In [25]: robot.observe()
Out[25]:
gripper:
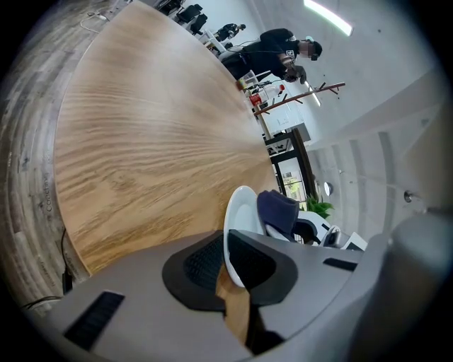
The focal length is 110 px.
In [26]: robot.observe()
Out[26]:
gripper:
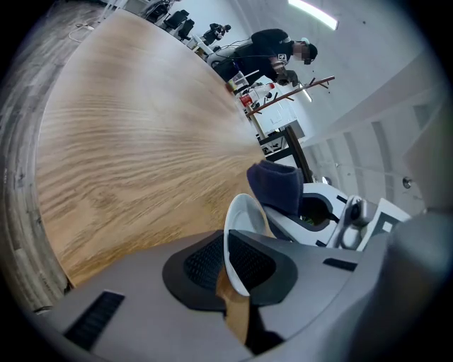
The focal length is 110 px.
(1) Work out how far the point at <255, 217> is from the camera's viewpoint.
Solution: about 7in
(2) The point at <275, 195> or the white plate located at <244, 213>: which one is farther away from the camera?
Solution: the white plate located at <244, 213>
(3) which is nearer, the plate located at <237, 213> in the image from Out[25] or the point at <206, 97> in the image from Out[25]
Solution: the plate located at <237, 213> in the image from Out[25]
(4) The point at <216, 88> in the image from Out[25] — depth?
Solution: about 9in
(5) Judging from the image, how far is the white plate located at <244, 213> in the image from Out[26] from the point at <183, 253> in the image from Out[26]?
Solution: about 4in
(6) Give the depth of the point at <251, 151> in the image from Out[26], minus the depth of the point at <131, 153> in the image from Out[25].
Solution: 13in
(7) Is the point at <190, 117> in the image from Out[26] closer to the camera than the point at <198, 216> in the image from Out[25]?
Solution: no
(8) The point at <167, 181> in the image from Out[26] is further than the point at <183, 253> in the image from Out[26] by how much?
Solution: about 1in
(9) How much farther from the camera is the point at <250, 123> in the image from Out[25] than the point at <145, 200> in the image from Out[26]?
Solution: 14in
